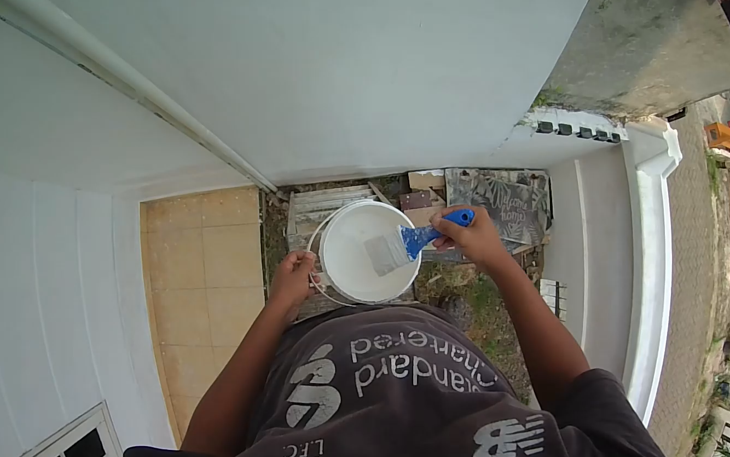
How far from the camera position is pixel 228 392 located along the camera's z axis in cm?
35.6

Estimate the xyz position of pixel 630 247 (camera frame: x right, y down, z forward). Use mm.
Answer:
(1378, 63, 1340)

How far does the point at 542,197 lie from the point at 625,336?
1.106m

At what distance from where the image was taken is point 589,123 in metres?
1.270

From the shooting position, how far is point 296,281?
516mm

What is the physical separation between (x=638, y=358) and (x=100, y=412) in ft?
9.571

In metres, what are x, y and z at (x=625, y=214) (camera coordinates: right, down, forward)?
(1.386, -0.106, 1.396)

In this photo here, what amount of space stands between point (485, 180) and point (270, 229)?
143.2 cm

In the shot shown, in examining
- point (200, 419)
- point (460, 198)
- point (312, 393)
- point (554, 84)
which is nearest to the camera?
point (312, 393)

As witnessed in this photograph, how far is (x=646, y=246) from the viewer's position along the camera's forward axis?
1.239 m

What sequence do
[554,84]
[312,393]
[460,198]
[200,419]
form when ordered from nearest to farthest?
[312,393]
[200,419]
[554,84]
[460,198]

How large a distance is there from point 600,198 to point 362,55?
1.553 metres

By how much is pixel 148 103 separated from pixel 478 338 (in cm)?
221.2

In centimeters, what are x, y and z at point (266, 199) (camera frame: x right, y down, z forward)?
(-63.4, -19.6, 212.4)

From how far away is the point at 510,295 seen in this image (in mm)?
432

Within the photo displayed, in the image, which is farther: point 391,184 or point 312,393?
point 391,184

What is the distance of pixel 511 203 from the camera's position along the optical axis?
206.6cm

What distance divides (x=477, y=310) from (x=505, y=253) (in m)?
1.817

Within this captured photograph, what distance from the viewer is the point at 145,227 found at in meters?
1.952

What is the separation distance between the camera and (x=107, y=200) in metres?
1.550

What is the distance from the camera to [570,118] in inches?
49.98

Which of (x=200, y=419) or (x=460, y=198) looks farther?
(x=460, y=198)
